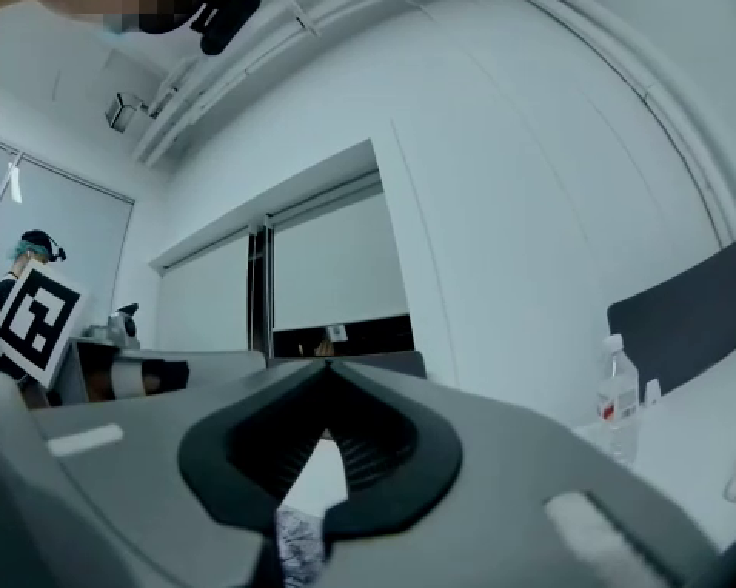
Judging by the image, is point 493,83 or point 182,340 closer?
point 493,83

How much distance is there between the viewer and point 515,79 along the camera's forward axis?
0.576m

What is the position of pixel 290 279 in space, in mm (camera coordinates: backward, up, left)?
(-1088, 64, 376)

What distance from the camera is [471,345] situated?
1.985ft

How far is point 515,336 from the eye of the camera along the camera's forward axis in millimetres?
570

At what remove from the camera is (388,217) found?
92.7cm

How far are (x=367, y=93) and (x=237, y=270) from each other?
115.9cm

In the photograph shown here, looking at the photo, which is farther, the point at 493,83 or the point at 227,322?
the point at 227,322

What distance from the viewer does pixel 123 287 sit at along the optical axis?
1.301 metres

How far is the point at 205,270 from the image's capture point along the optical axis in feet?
4.360

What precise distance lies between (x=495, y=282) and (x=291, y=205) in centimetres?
99.3

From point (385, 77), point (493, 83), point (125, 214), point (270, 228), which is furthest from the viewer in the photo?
point (125, 214)

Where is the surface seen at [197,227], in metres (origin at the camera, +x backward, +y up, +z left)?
(-1.191, 0.392, 1.078)

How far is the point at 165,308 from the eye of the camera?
1495mm

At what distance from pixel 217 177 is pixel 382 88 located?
1.171 m

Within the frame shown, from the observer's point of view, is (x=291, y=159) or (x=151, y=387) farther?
(x=291, y=159)

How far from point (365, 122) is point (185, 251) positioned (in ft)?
5.125

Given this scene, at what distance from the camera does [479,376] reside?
590mm

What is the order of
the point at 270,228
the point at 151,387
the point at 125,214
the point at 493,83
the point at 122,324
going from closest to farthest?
the point at 151,387 → the point at 122,324 → the point at 493,83 → the point at 270,228 → the point at 125,214

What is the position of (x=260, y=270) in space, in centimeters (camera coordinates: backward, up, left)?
(-117.1, 11.6, 57.8)

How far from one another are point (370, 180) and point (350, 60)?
78.4 centimetres

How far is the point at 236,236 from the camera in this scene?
4.074 ft

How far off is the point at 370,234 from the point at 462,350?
0.574 m
